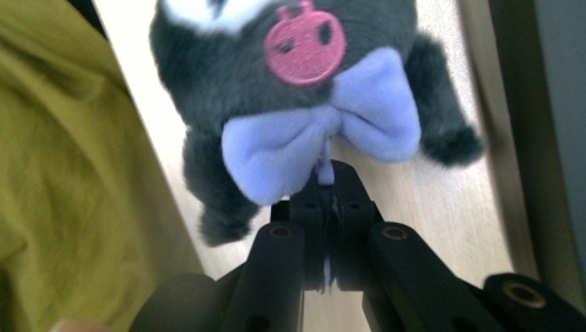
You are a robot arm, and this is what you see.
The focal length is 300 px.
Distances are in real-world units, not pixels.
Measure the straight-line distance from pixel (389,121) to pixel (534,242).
97 mm
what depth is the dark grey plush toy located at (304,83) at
70 mm
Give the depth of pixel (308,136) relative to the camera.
75 mm
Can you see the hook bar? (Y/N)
N
